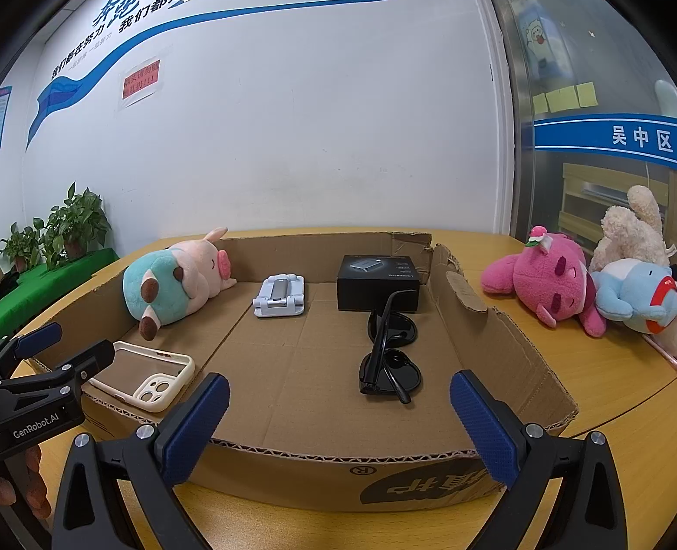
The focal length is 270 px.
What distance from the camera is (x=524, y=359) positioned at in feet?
0.440

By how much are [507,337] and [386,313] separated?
4.24 inches

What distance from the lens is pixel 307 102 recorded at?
72.2cm

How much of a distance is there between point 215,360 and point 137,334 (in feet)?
0.484

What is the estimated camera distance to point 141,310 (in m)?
0.252

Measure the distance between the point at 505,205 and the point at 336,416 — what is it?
92.2cm

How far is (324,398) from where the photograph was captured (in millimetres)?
199

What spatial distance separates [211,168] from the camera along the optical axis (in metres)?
0.813

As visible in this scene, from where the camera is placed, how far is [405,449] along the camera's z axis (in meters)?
0.150

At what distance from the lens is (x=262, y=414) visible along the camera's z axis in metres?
0.181

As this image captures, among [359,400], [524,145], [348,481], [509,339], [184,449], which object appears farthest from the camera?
[524,145]

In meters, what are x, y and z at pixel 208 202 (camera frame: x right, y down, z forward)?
(-0.466, -0.270, 0.860)

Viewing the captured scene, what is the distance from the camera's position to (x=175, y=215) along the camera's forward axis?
2.893ft

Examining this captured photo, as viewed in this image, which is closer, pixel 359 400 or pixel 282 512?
pixel 282 512

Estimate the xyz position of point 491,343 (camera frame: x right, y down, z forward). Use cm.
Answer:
(12.2, 5.2, 18.2)

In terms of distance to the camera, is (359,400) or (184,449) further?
(359,400)

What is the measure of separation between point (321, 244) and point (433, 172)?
22.80 inches

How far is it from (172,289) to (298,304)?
16.1cm

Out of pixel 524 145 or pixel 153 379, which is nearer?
pixel 153 379

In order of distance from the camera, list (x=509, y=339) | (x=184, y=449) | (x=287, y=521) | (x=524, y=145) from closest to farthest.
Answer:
(x=184, y=449) < (x=287, y=521) < (x=509, y=339) < (x=524, y=145)

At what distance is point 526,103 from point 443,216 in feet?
1.835

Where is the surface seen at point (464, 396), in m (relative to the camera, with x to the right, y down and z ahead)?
(0.049, 0.046, 0.088)

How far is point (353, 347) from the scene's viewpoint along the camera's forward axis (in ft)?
0.860
